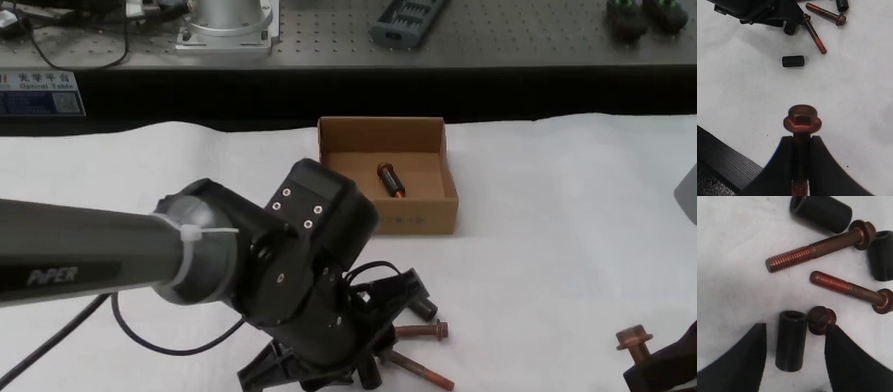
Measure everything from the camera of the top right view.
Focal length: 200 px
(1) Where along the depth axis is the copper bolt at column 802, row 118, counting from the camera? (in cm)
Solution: 9.5 cm
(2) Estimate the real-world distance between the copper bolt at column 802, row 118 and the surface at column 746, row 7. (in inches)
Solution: 7.1 in
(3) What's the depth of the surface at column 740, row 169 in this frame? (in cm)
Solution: 32.8 cm
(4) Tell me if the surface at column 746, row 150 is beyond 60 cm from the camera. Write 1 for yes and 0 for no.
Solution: 0
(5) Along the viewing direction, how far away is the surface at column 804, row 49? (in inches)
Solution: 13.1 in
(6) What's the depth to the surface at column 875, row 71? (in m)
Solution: 0.302 m
